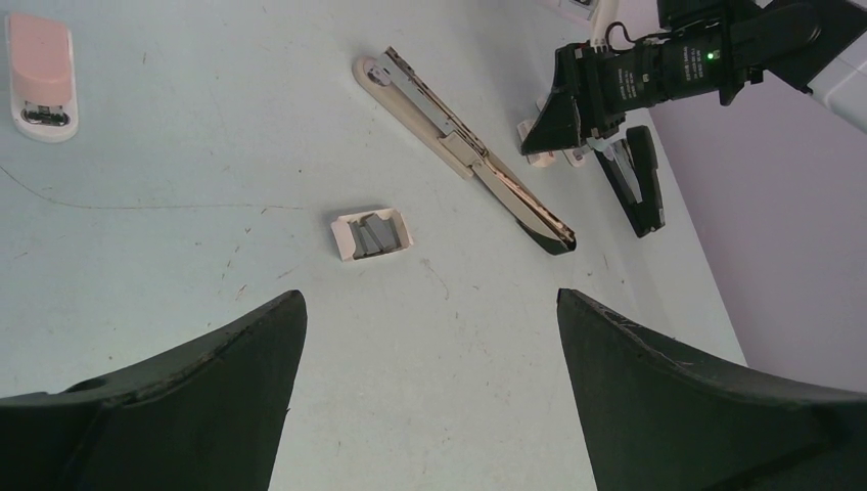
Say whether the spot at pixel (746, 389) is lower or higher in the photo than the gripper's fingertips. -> The spot at pixel (746, 389) is lower in the photo.
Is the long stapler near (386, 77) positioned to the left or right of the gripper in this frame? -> Left, as far as I can tell.
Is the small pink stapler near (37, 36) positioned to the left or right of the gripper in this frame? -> The answer is left.
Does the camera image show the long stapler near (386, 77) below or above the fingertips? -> The long stapler near (386, 77) appears above the fingertips in the camera image.
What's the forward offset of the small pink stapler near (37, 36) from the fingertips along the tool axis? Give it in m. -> 0.148 m ahead.
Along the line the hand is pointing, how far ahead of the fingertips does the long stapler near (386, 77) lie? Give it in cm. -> 29.5 cm or so.
